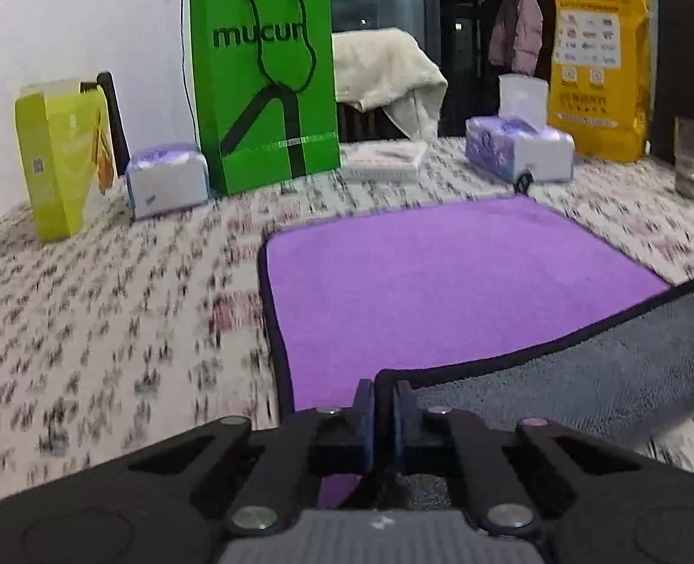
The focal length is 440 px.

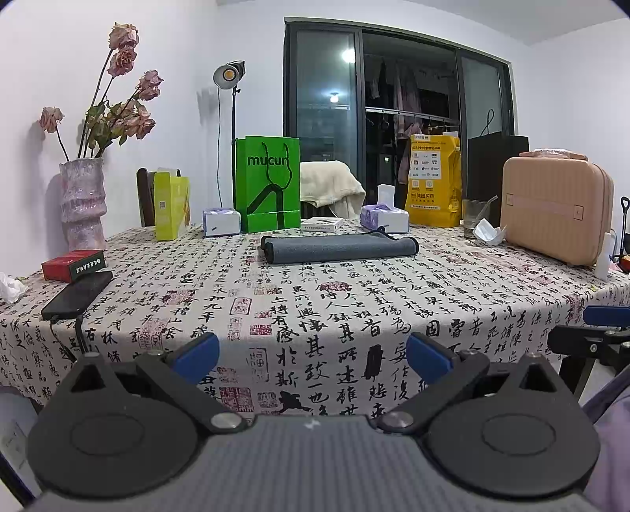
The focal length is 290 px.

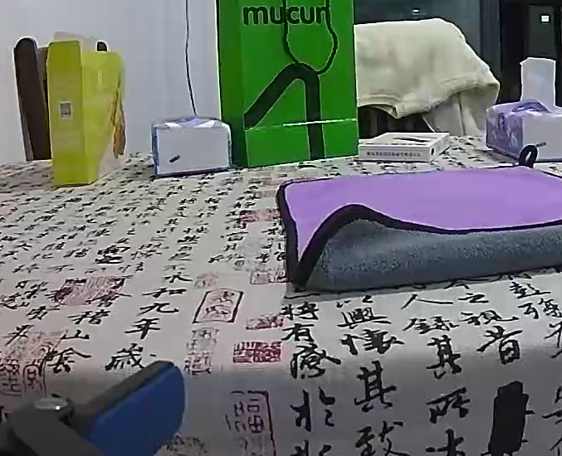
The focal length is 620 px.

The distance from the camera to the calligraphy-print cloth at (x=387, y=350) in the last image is 26.9 centimeters.
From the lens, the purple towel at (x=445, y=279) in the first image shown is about 29.7 centimeters away.
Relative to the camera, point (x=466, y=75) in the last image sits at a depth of 163.4 centimeters.
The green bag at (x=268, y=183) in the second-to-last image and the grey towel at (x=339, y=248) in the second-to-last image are 37.2 centimeters apart.
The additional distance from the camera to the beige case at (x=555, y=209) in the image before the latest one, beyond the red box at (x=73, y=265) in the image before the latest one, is 8.5 centimeters.
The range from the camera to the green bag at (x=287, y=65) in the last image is 79.6 centimeters.
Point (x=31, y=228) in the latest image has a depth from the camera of 54.7 centimeters.
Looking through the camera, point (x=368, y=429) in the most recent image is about 27.0 centimeters away.
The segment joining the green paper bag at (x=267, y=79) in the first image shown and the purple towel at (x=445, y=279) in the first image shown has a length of 35.4 centimeters.
